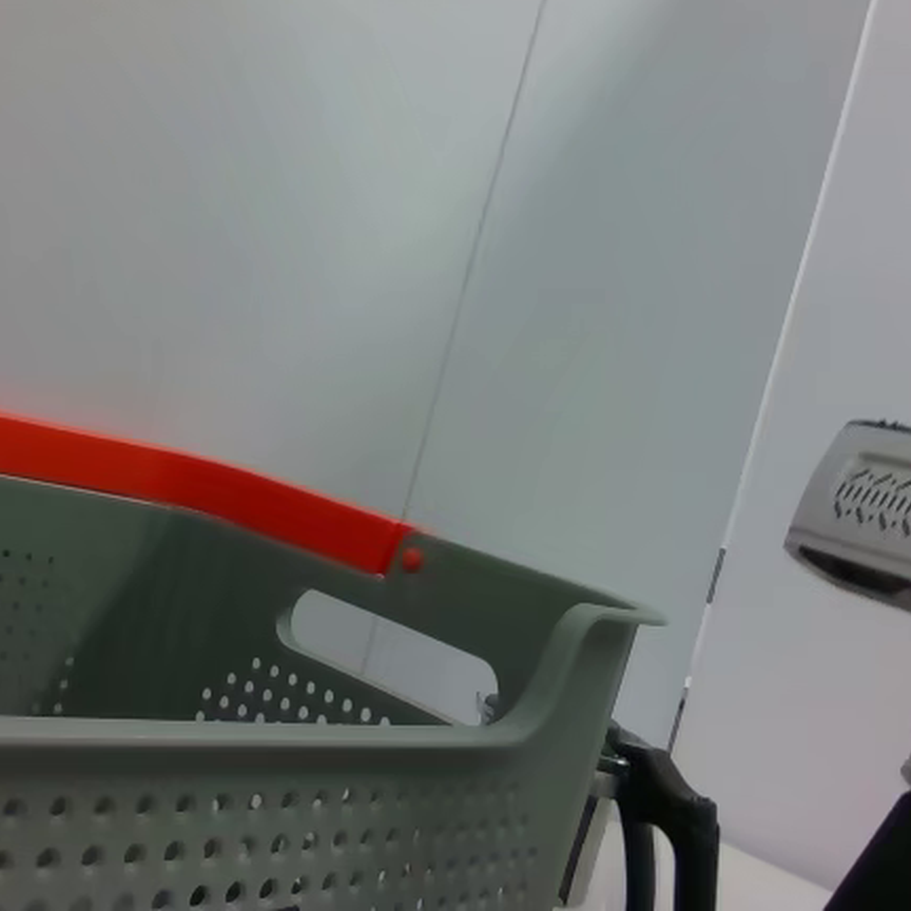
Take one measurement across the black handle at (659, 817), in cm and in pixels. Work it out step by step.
Physical span: about 4.1 cm
Edge pixels: (623, 821), (715, 811)
Span in the image = sqrt((715 - 623)^2 + (821 - 811)^2) = 93 px
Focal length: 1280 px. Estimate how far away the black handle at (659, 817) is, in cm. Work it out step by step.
Distance from the camera = focal length * physical span / span in the image = 1280 * 4.1 / 93 = 56.4 cm
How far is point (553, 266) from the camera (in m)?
0.748
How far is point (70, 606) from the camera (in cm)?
53.5
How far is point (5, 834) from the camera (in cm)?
24.1
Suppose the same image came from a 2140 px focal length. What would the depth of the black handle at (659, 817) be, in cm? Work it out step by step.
Distance from the camera = focal length * physical span / span in the image = 2140 * 4.1 / 93 = 94.3 cm
